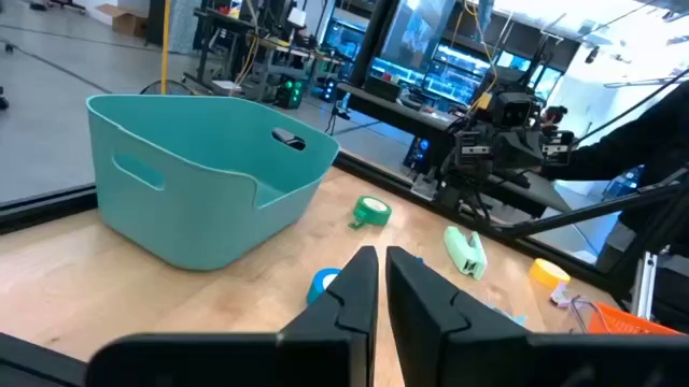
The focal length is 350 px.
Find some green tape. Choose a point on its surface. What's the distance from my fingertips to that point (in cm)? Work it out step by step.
Where the fingertips would meet: at (379, 257), depth ≈ 11.0 cm
Green tape: at (371, 210), depth ≈ 57.4 cm
Ahead = object depth - fingertip depth = 57.4 - 11.0 = 46.4 cm
Right of the fingertips ≈ 3.0 cm
Down from the fingertips ≈ 0.3 cm
Total distance = √(ahead² + right² + down²) = √(46.4² + 3.0² + 0.3²) = 46.5 cm
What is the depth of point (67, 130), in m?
2.23
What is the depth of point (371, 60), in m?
1.16
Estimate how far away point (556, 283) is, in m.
0.60
